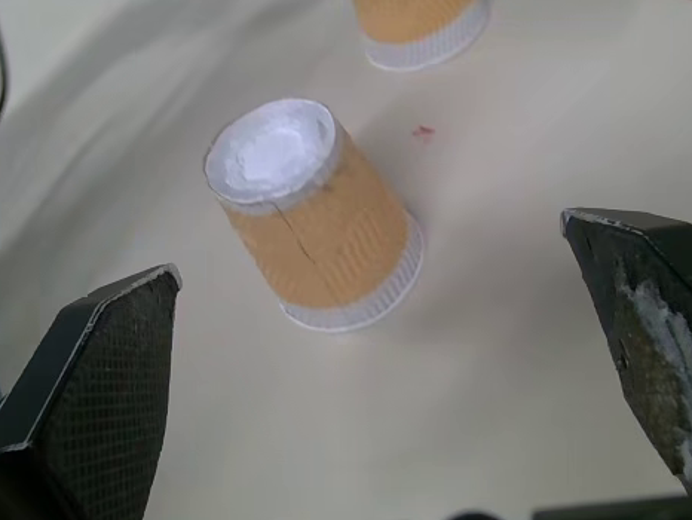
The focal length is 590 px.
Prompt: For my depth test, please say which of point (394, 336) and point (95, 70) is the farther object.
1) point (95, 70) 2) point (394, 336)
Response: 1

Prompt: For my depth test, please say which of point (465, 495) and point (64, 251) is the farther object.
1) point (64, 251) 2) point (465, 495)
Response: 1

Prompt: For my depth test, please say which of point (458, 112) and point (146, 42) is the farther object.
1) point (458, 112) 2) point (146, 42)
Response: 2

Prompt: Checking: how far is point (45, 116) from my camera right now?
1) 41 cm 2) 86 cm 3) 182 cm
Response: 1

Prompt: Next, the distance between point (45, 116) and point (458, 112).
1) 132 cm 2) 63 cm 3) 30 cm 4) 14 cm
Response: 3

